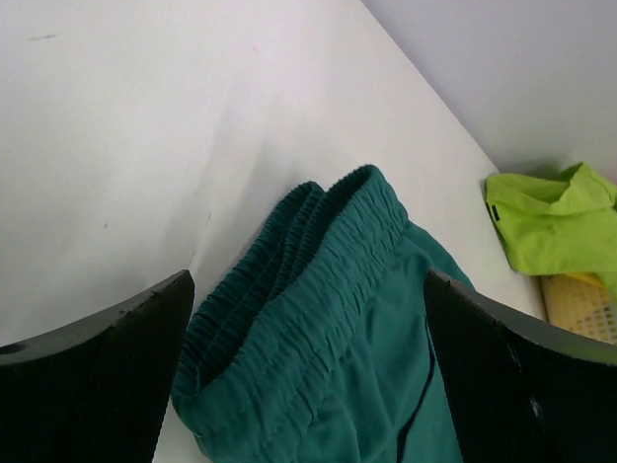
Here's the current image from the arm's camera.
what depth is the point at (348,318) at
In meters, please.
Looks like 0.213 meters.

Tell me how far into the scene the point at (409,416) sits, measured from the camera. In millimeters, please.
229 millimeters.

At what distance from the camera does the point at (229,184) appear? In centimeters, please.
23.9 centimeters, roughly.

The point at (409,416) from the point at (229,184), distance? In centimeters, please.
Roughly 17.7 centimeters in a straight line.

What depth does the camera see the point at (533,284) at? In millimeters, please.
637 millimeters, roughly.

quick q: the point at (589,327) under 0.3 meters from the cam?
No.

